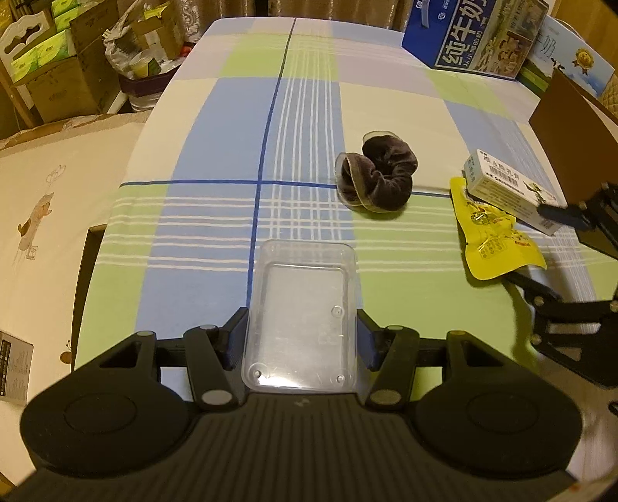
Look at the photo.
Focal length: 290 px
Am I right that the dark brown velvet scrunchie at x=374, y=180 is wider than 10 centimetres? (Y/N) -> N
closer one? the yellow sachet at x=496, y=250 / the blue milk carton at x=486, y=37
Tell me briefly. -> It's the yellow sachet.
